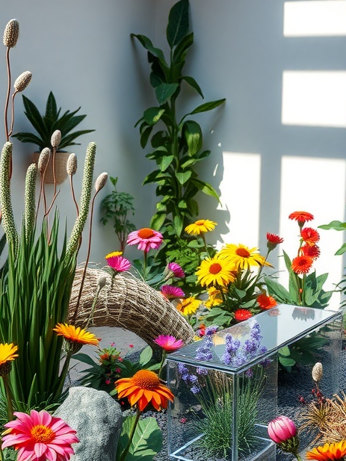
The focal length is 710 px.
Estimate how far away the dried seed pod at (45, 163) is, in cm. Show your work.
Opposite edges: (48, 148), (40, 174)
Real size ≈ 8.5 cm
Size in pixels = √((48 − 40)² + (174 − 148)²) = 27 px
Distance = focal length × real size ÷ size in pixels = 710 × 8.5 ÷ 27 = 223.5 cm
